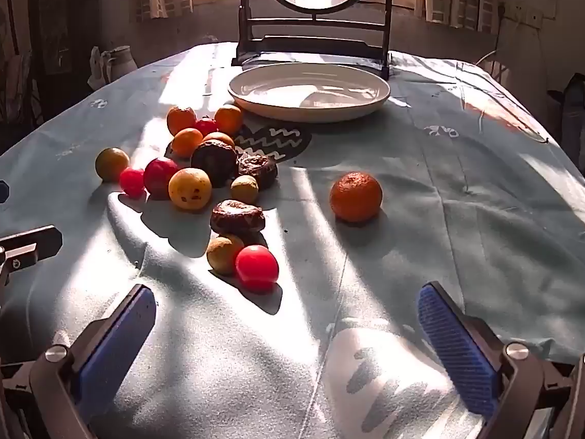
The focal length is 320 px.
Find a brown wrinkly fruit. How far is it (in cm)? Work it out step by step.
Location: (239, 218)
Opposite edges: (211, 215), (265, 222)
Size in the image = sqrt((265 - 211)**2 + (222 - 215)**2) = 54 px
Real size ~ 4.1 cm
Distance from the camera = focal length * real size / size in the image = 320 * 4.1 / 54 = 24.3 cm
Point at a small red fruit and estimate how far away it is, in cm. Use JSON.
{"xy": [159, 170], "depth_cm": 28.7}
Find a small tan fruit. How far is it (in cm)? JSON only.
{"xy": [222, 251], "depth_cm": 21.5}
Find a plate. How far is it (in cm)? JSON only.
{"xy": [281, 91], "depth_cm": 52.1}
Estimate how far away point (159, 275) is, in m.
0.208
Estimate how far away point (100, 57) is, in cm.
112.7
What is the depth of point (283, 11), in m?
1.210
